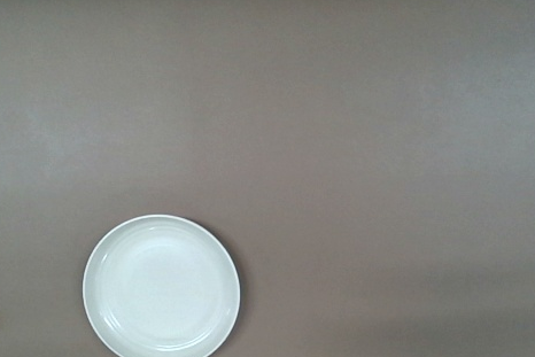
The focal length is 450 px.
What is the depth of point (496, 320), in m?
0.562
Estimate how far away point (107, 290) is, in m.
0.575
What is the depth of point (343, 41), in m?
0.531
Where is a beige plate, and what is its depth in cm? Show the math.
Location: (161, 290)
Edges: (83, 292), (240, 292)
Size in the image = 240 - 83 = 157 px
Real size ≈ 19.9 cm
Distance from the camera = focal length * real size / size in the image = 450 * 19.9 / 157 = 57.0 cm
